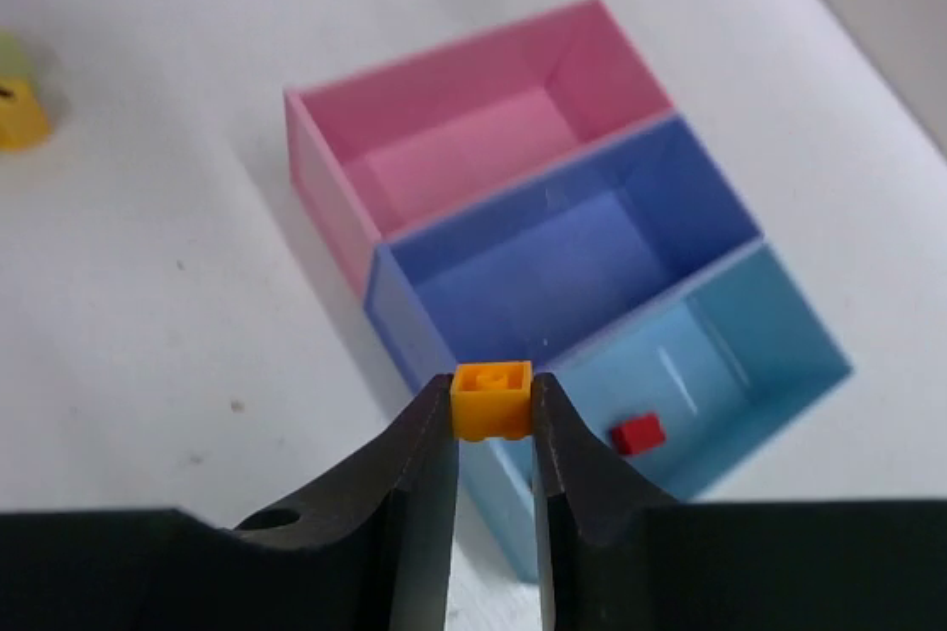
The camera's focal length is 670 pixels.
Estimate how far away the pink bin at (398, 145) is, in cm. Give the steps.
Actual span ≈ 17.5 cm
Edge pixels: (307, 204), (613, 21)
Apparent span = √((613 − 307)² + (204 − 21)²) = 357 px
Depth = focal length × actual span / apparent span = 670 × 17.5 / 357 = 32.8 cm
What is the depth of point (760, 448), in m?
0.276
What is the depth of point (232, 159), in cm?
32.6
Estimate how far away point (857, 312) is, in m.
0.409
